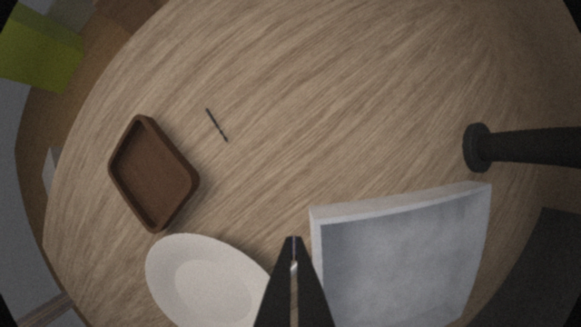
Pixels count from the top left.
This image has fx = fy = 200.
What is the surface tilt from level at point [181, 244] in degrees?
24°

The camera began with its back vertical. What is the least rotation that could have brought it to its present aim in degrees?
89°

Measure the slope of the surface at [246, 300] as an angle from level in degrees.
0°

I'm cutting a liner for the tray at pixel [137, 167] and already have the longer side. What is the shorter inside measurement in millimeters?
105 millimetres

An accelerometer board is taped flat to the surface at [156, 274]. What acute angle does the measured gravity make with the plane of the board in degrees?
66°

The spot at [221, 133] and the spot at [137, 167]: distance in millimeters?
153 millimetres

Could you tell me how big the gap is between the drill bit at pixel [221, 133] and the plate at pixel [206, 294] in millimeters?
125 millimetres

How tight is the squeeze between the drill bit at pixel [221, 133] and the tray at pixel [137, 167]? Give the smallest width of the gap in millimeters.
58 millimetres

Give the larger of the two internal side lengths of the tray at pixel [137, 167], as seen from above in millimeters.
131 millimetres

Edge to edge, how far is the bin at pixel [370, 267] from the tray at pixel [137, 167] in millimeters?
149 millimetres

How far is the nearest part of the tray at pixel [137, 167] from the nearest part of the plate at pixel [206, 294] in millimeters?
10 millimetres

